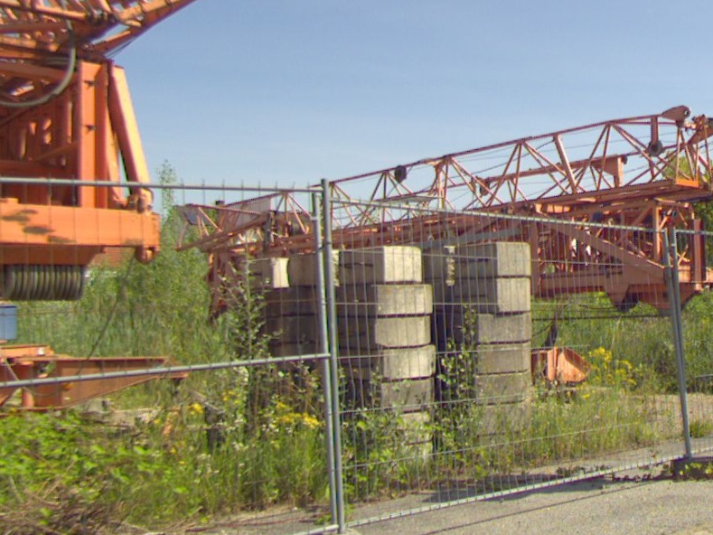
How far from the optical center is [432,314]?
869cm

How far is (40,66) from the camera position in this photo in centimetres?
581

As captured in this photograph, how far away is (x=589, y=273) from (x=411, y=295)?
4.56 m

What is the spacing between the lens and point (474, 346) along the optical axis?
8497mm

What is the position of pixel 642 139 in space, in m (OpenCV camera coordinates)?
(3.95, -1.69, 11.90)

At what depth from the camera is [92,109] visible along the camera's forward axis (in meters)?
5.54

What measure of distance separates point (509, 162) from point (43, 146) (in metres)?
8.61

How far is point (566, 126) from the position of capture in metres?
12.8

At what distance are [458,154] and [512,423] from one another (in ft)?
24.2

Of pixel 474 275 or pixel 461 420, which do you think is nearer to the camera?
pixel 461 420

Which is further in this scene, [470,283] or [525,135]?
[525,135]

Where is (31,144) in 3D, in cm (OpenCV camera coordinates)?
(-219, -81, 658)

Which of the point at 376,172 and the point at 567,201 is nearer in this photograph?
the point at 567,201

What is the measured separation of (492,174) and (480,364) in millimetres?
7509

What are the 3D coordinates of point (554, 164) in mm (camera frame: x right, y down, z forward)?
(3236, -1622, 14252)

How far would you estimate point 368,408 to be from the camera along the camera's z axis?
26.9 ft

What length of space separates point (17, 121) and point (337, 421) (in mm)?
3662

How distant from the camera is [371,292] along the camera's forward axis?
318 inches

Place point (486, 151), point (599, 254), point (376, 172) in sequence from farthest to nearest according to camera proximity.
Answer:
1. point (376, 172)
2. point (486, 151)
3. point (599, 254)

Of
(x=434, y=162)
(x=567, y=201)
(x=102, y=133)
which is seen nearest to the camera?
(x=102, y=133)

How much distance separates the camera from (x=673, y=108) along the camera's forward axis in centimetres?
1133

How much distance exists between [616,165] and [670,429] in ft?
16.5

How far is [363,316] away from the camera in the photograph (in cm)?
820
